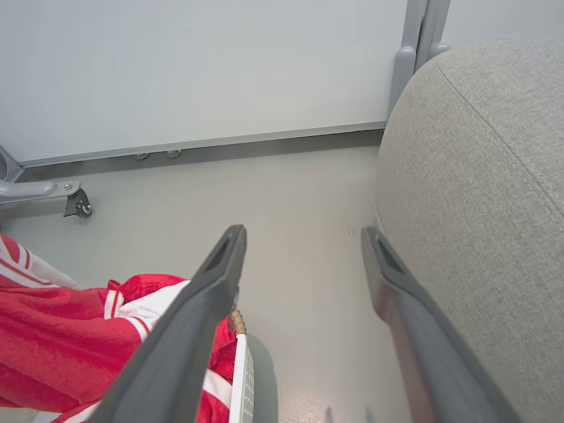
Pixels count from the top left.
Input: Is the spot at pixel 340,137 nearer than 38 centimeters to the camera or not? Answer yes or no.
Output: No.
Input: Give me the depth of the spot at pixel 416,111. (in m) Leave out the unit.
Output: 0.299
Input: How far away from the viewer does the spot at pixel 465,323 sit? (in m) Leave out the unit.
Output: 0.205
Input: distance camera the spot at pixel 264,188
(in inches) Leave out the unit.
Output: 26.6
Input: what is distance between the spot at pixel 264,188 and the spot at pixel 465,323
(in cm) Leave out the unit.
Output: 52.1
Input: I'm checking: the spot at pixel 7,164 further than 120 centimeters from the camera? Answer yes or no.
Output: No.
